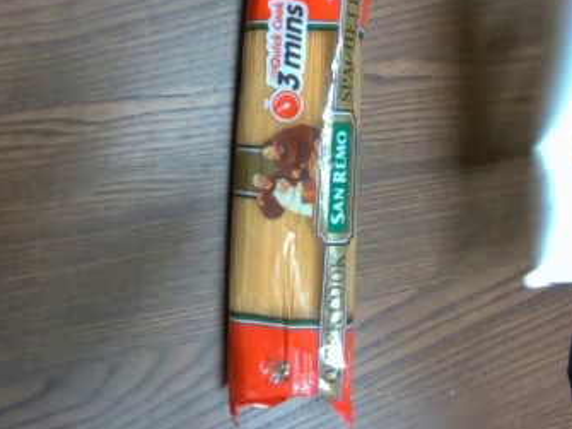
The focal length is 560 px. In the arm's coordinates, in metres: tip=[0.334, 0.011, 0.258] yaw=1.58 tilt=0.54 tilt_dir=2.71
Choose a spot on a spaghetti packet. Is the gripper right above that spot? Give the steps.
Spaghetti packet: pixel (296, 154)
Spot straight below the gripper: (165, 198)
Gap right in the picture ≈ 0.075 m
Gap up in the picture ≈ 0.029 m
Picture right, in the arm's axes = (cos(yaw), sin(yaw)) = (cos(1.58), sin(1.58)) = (-0.009, 1.000)
Picture up, in the arm's axes = (-sin(yaw), cos(yaw)) = (-1.000, -0.009)
Move = gap right * picture right + gap up * picture up = 0.075 * (-0.009, 1.000) + 0.029 * (-1.000, -0.009) = (-0.030, 0.075) m
Goal = tip + move = (0.334, 0.011) + (-0.030, 0.075) = (0.304, 0.086) m
Distance to move = sqrt((-0.030)^2 + 0.075^2) = 0.081 m
Lined up (within 0.02 m)? 0.081 >= 0.02, so no
